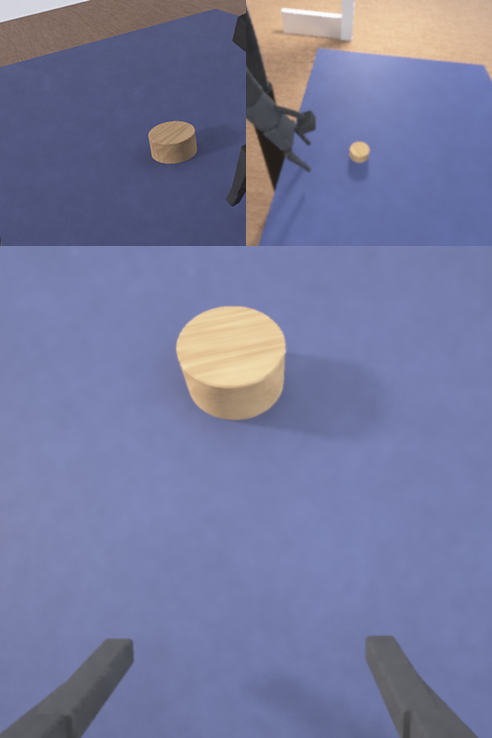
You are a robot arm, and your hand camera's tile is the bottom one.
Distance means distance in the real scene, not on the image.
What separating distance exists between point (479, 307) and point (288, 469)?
17.0 centimetres

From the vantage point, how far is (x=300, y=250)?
0.222m

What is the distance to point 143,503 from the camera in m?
0.157

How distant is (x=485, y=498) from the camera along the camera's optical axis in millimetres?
146

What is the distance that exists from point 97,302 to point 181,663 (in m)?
0.211

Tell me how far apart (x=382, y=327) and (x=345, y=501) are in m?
0.118

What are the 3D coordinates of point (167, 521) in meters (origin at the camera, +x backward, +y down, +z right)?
(-0.153, 0.013, -0.035)

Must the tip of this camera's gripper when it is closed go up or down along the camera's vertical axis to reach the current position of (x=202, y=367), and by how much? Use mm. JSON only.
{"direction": "up", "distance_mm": 110}

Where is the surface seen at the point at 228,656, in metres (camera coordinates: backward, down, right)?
(-0.130, 0.065, -0.006)

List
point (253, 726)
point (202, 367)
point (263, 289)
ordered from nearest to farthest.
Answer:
point (253, 726) → point (202, 367) → point (263, 289)

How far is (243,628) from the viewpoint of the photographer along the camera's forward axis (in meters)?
0.133

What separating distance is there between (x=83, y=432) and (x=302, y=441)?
0.111 metres

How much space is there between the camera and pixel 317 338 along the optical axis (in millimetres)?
191

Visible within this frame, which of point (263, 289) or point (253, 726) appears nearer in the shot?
point (253, 726)

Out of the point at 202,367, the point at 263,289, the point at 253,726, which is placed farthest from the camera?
the point at 263,289

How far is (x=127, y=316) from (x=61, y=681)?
0.632 ft

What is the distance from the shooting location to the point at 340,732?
117 mm

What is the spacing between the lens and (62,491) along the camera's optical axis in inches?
6.39

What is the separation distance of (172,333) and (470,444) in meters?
0.177

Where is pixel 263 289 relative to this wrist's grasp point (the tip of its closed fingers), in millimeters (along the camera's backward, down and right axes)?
(-100, -182, 10)

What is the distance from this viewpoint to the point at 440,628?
0.127 m

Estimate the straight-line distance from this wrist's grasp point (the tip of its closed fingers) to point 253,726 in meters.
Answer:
0.035

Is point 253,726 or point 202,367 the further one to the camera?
point 202,367

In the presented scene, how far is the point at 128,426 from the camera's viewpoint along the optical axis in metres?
0.174

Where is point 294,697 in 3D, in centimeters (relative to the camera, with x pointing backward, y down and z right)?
(-12.2, 7.8, 1.9)
